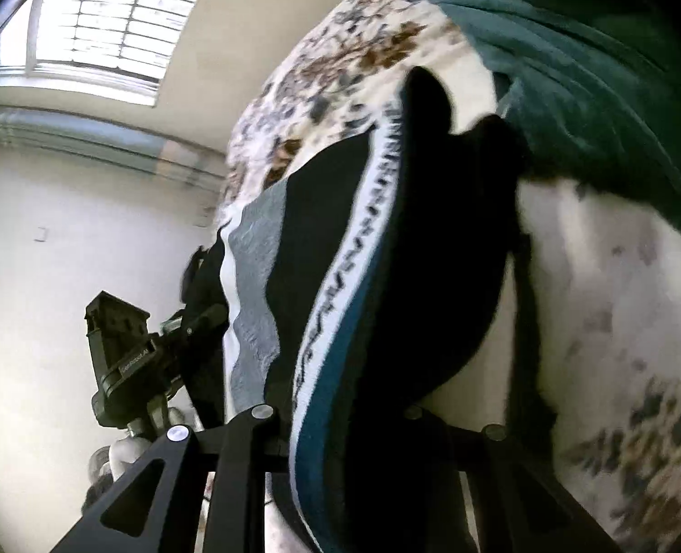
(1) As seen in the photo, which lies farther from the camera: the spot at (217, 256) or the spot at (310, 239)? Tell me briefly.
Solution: The spot at (217, 256), it's more distant.
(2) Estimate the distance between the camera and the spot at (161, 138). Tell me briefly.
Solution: The depth is 130 cm.
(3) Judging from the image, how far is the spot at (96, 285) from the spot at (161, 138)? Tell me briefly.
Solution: They're about 103 cm apart.
